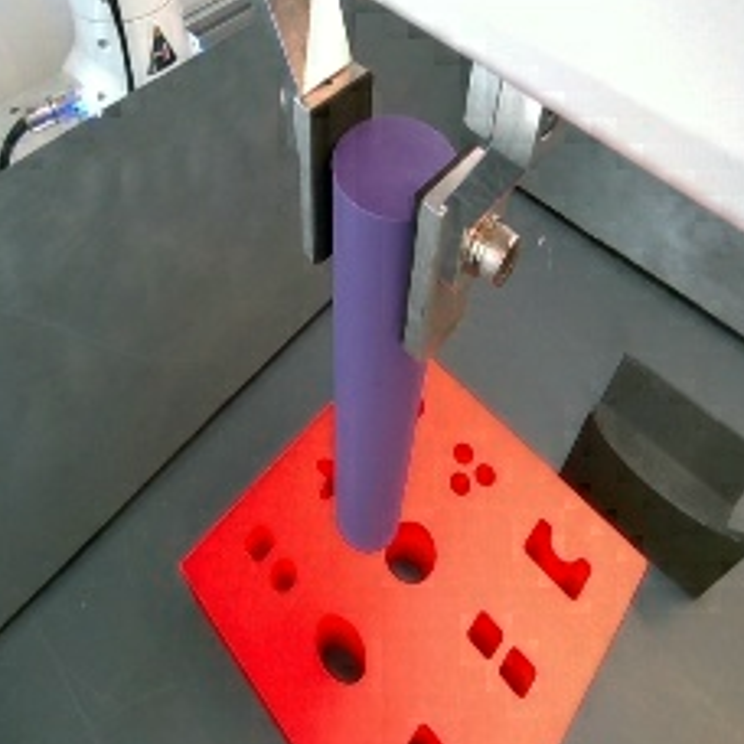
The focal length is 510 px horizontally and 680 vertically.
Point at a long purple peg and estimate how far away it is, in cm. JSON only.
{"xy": [373, 354], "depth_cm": 16.1}
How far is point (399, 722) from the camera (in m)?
0.307
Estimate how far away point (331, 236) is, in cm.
15.9
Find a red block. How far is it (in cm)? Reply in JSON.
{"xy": [318, 631], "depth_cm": 33.7}
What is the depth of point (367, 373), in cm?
16.8
